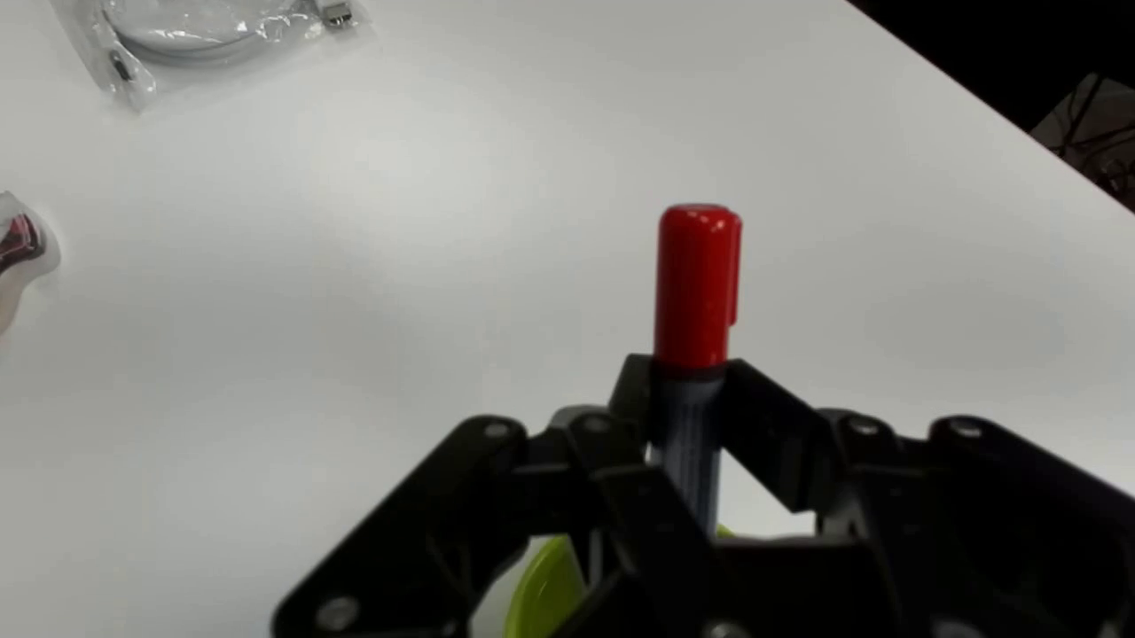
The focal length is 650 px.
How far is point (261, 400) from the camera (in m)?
0.302
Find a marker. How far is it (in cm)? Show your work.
Location: (699, 227)
Edges: (654, 367), (723, 371)
Size in pixels = √((723 − 654)² + (371 − 367)²) = 69 px
Actual size ≈ 1.7 cm
Distance = focal length × actual size / size in pixels = 650 × 1.7 / 69 = 16.0 cm
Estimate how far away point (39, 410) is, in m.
0.296
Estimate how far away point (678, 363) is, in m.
0.156
